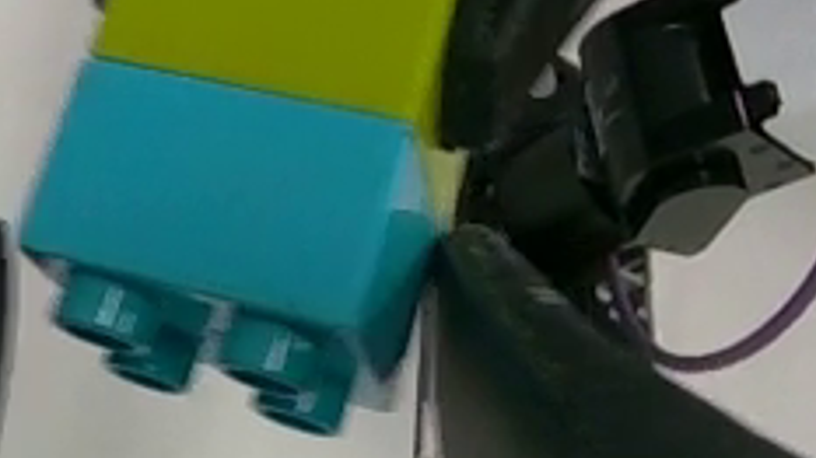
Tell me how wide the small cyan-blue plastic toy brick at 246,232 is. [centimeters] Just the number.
3.5
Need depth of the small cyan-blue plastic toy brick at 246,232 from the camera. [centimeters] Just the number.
11.7
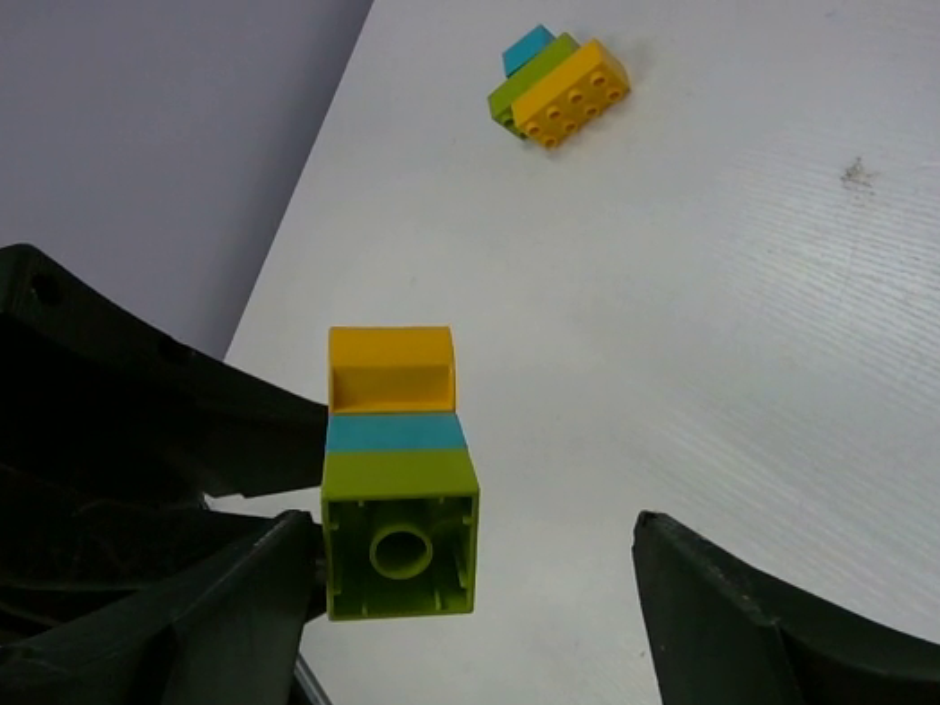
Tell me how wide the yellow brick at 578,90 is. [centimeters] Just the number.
3.7
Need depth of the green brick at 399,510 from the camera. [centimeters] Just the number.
14.8
